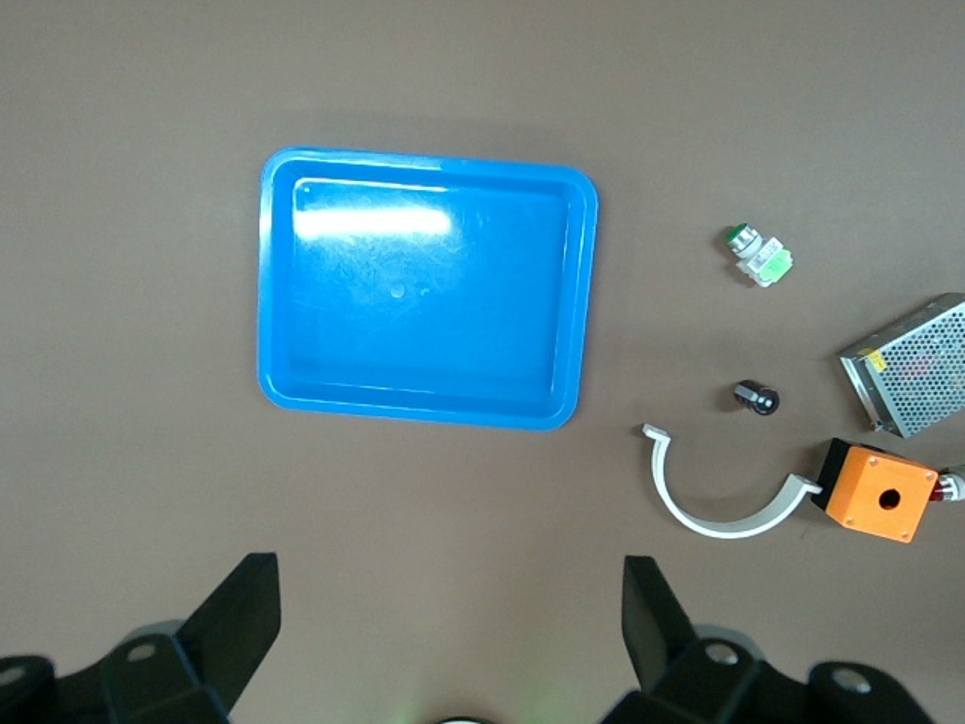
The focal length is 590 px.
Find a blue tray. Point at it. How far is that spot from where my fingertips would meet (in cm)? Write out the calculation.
Where the fingertips would meet: at (450, 589), depth ≈ 16.4 cm
Blue tray: at (424, 282), depth ≈ 61.4 cm
Forward = object depth − fingertip depth = 61.4 − 16.4 = 45.0 cm
Right of the fingertips ≈ -5.6 cm
Down from the fingertips ≈ -15.2 cm
Distance = √(forward² + right² + down²) = √(45.0² + (-5.6)² + (-15.2)²) = 47.8 cm
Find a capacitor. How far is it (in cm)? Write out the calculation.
Pixel: (756, 395)
Edges: (735, 386), (777, 407)
Span in pixels = √((777 − 735)² + (407 − 386)²) = 47 px
Actual span ≈ 4.5 cm
Distance = focal length × actual span ÷ span in pixels = 590 × 4.5 ÷ 47 = 56.5 cm
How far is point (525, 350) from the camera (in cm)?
62.3
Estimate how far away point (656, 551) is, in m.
0.66
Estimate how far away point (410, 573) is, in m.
0.67
